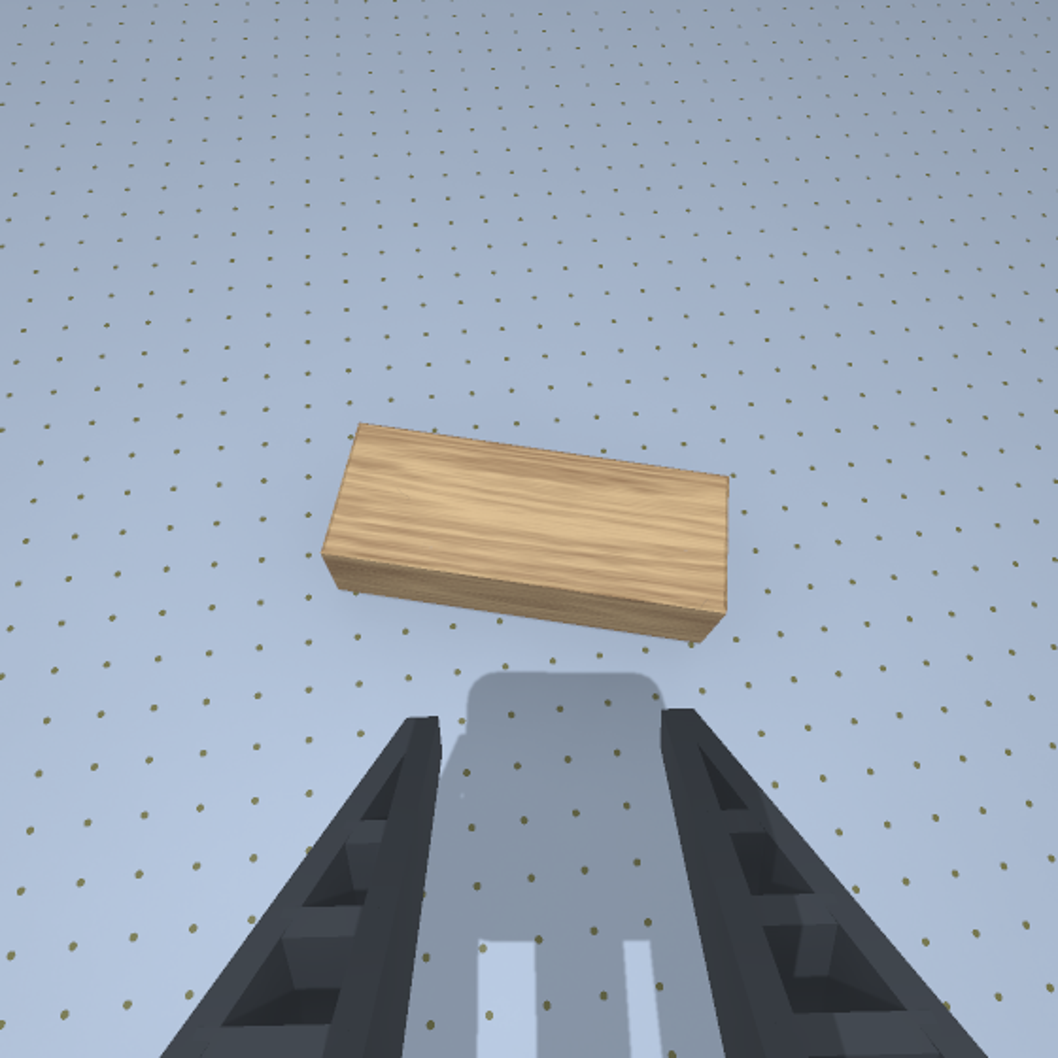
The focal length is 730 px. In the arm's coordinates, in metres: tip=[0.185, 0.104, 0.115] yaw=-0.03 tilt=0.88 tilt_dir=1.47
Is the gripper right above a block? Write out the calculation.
Block: at (531, 533)
Spot straight below the gripper: (526, 790)
Offset right in the image ≈ 0.001 m
Offset up in the image ≈ 0.053 m
Image right, in the arm's axes = (cos(yaw), sin(yaw)) = (cos(-0.03), sin(-0.03)) = (1.000, -0.030)
Image up, in the arm's axes = (-sin(yaw), cos(yaw)) = (0.030, 1.000)
Move = offset right · image right + offset up · image up = 0.001 · (1.000, -0.030) + 0.053 · (0.030, 1.000) = (0.003, 0.053) m
Target = tip + move = (0.185, 0.104) + (0.003, 0.053) = (0.188, 0.157) m
Distance to move = √(0.003² + 0.053²) = 0.053 m
Lined up (within 0.02 m)? 0.053 ≥ 0.02, so no
